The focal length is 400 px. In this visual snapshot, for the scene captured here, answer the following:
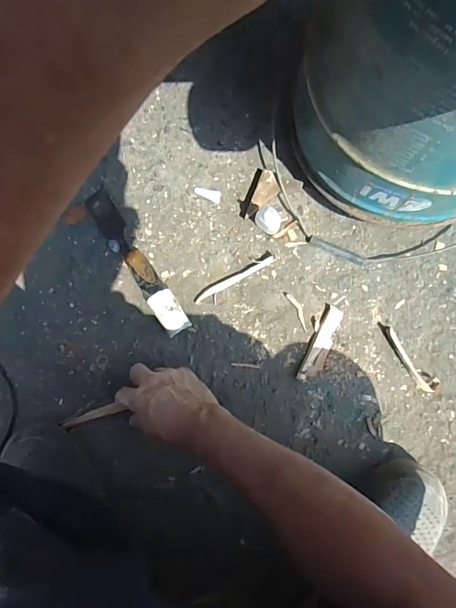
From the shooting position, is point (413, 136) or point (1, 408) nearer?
point (413, 136)

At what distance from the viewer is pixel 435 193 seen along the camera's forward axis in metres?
0.396

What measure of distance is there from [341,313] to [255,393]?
6.12 inches

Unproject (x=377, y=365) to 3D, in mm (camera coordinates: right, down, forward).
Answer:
(197, 81, 534)

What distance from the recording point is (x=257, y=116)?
55.0 centimetres

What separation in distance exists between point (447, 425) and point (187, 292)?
38.2cm

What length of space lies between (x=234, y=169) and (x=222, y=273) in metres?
0.143

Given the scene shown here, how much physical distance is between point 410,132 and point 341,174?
0.404ft

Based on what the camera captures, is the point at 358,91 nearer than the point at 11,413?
Yes

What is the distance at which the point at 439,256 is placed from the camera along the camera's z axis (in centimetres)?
53.4

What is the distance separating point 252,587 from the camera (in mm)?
516

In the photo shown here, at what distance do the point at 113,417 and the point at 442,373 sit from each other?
439 mm

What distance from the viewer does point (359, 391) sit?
0.533 metres

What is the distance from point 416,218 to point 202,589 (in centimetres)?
52.9

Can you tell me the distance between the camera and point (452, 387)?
1.727 ft

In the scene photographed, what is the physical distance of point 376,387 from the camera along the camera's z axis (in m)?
0.534

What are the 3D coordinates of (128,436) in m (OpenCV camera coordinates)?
(-0.132, 0.176, 0.537)

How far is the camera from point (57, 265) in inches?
22.10

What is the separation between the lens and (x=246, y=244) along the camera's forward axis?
545mm

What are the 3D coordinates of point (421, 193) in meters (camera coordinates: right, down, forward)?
(0.193, -0.111, 0.405)

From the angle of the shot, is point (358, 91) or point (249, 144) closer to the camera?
point (358, 91)
